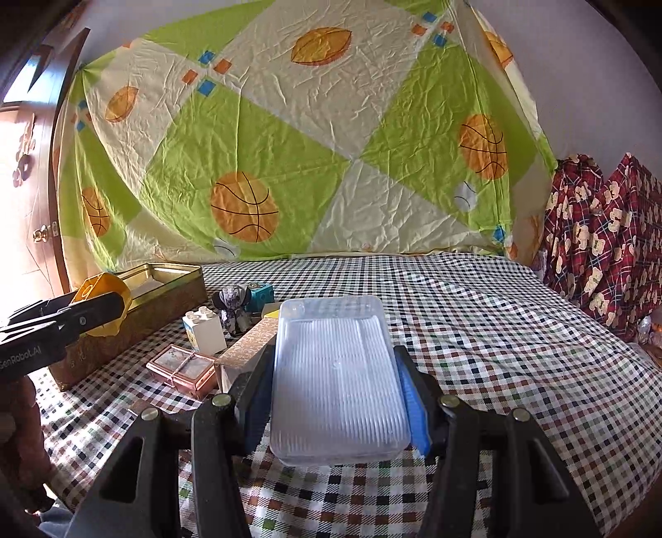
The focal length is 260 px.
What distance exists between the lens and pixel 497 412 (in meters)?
0.140

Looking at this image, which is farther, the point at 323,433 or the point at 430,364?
the point at 430,364

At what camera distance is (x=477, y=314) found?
0.932 ft

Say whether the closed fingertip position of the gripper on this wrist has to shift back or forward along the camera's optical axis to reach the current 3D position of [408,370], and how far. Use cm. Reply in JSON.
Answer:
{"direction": "back", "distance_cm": 3.5}

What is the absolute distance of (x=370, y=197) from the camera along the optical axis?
496mm

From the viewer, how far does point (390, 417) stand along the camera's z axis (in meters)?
0.084

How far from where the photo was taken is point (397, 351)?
0.109 m

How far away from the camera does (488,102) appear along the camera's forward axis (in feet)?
1.309

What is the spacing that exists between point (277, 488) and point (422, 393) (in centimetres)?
9.7

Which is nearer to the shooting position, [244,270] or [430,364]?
[430,364]

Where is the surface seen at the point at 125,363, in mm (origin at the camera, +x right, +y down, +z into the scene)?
(-230, 87, 200)

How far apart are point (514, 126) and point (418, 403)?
0.705 m

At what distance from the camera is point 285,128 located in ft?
1.457

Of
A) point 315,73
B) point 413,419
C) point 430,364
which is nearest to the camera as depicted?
point 413,419

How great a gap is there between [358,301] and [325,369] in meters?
0.044

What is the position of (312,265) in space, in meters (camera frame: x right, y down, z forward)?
(-0.043, -0.039, 0.512)

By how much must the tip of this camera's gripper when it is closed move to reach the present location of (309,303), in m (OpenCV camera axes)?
(-0.014, -0.027, 0.001)

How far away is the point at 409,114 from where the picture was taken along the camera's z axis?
1.416ft

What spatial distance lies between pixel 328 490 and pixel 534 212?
0.738 metres

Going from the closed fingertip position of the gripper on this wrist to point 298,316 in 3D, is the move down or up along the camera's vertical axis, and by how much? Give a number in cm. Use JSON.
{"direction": "up", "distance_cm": 2.1}

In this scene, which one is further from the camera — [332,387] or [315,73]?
[315,73]

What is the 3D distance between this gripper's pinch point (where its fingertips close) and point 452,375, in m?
0.121

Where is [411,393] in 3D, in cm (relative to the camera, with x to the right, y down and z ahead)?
(2.9, 4.0, 8.4)

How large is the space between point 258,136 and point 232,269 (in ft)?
0.948

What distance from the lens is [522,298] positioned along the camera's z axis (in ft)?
1.024

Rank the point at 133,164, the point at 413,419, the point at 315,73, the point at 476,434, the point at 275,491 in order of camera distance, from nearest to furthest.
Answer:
1. the point at 476,434
2. the point at 413,419
3. the point at 275,491
4. the point at 315,73
5. the point at 133,164

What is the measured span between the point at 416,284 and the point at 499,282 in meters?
0.157
